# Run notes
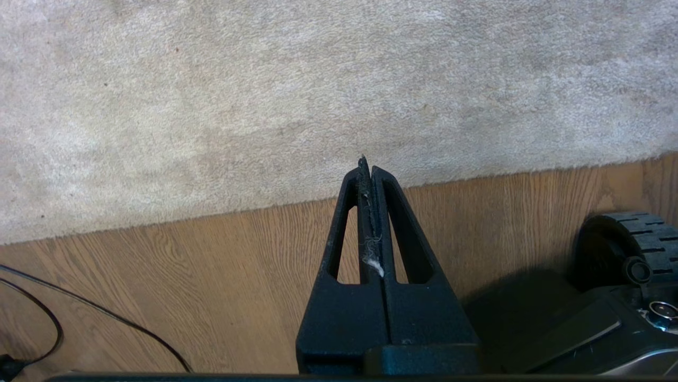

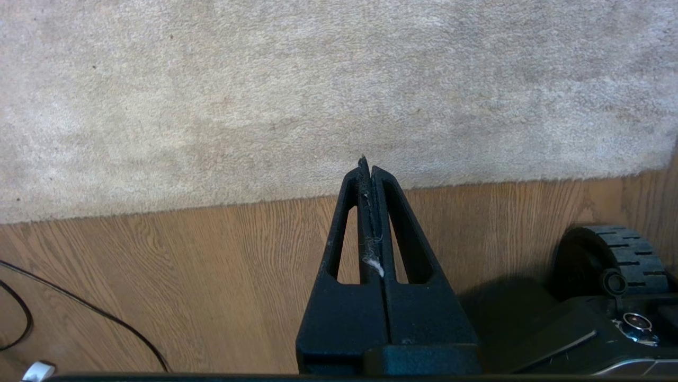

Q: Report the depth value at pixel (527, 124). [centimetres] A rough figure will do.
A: Approximately 44 cm
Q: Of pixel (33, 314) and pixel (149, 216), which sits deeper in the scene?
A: Pixel (33, 314)
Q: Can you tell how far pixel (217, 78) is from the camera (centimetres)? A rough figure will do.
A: Approximately 44 cm
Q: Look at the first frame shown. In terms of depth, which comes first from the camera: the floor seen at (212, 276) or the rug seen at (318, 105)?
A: The rug
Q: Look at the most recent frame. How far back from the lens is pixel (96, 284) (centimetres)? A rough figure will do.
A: Approximately 61 cm
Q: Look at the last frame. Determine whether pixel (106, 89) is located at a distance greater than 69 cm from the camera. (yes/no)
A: No
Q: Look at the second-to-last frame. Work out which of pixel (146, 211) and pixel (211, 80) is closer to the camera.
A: Pixel (211, 80)
